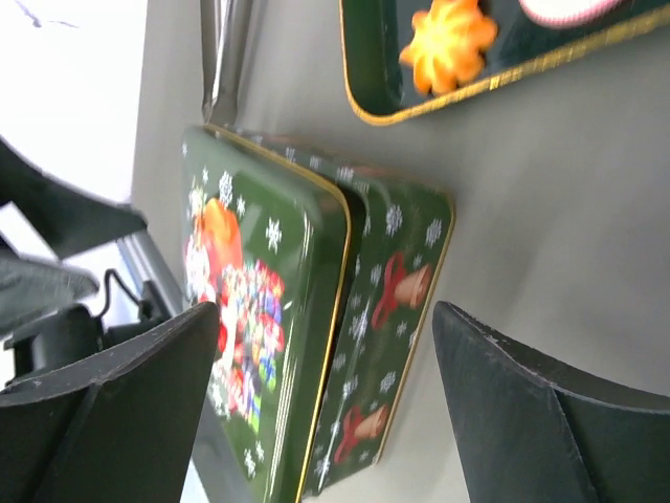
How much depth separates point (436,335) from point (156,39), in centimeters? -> 36.1 cm
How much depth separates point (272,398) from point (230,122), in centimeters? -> 17.0 cm
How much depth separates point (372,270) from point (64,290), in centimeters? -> 5.0 cm
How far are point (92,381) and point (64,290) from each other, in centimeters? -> 17.1 cm
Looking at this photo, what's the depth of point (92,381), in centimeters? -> 7.7 cm
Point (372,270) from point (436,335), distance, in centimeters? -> 3.7 cm
